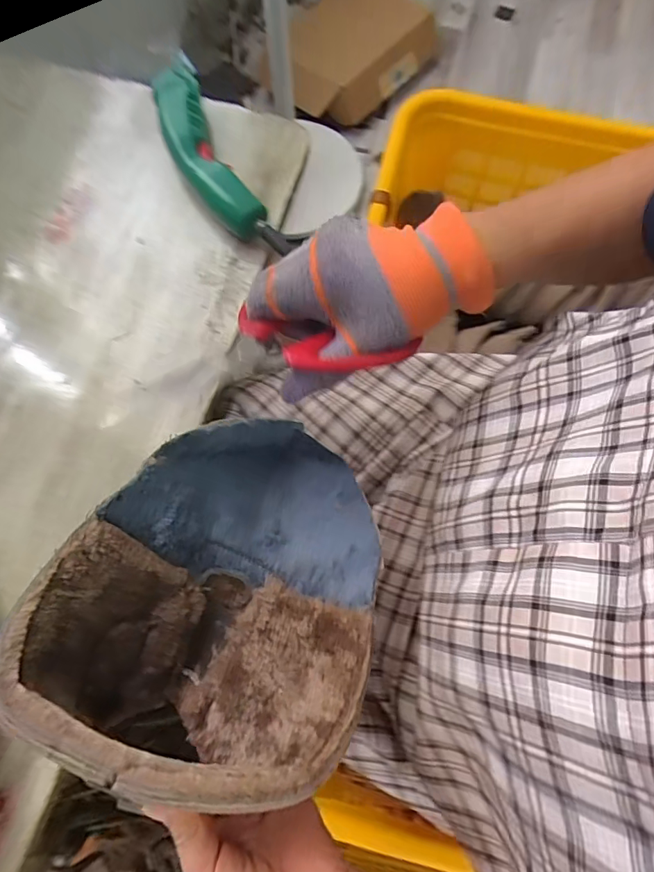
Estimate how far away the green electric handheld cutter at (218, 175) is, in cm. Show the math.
Opposite edges: (163, 70), (281, 256)
Physical size across the view ≈ 22.1 cm
Size in pixels = sqrt((281 - 163)^2 + (256 - 70)^2) = 220 px
Focal length ≈ 460 px
Distance from the camera = focal length * physical size / size in pixels = 460 * 22.1 / 220 = 46.2 cm
